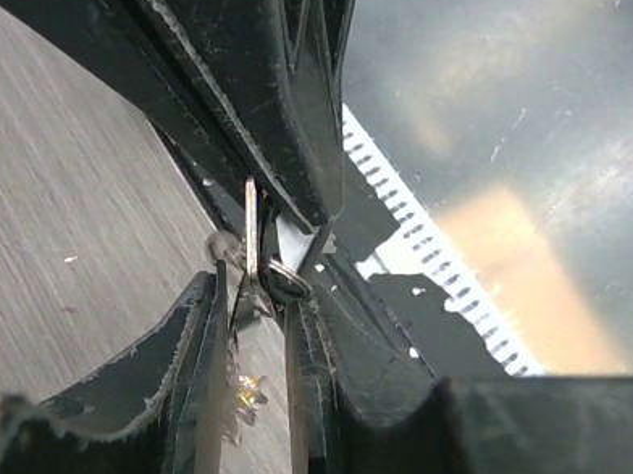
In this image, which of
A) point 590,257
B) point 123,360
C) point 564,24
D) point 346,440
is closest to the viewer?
point 346,440

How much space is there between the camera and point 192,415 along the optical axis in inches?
2.85

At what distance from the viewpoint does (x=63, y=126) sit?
448 millimetres

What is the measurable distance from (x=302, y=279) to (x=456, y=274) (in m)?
0.353

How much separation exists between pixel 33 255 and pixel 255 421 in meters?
0.185

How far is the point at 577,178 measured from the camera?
0.501m

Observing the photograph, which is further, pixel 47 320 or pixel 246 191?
pixel 47 320

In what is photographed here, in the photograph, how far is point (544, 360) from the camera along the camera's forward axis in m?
0.452

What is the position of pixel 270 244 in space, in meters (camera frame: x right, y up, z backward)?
(-0.008, -0.001, -0.113)

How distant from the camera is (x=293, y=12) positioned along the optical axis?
0.313 ft

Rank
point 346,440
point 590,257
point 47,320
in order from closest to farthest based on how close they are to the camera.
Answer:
1. point 346,440
2. point 47,320
3. point 590,257

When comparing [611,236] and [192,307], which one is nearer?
[192,307]

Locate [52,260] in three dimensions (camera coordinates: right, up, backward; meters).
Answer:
(-0.178, -0.016, -0.417)

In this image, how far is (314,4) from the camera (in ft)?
0.363

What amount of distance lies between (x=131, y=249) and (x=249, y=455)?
157 mm

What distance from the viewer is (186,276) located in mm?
429

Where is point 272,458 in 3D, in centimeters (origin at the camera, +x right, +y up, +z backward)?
(-2.8, -14.0, -40.3)

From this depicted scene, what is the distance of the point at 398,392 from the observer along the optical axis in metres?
0.079

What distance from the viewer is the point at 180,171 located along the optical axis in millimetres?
452

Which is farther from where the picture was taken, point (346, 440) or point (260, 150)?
point (260, 150)

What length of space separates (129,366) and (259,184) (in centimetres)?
3.8

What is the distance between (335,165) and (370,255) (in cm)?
33.6

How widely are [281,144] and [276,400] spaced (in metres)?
0.339
